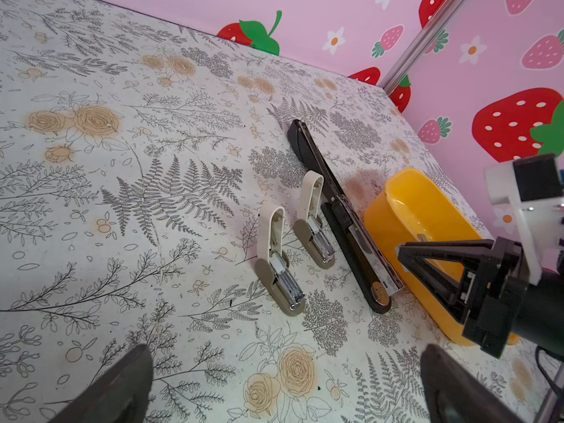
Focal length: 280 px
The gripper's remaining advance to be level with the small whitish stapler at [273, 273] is 158 millimeters.
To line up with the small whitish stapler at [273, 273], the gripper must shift left.
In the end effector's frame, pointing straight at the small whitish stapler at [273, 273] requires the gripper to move down.
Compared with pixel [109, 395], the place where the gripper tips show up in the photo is higher.
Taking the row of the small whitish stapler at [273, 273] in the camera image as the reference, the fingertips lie below it.
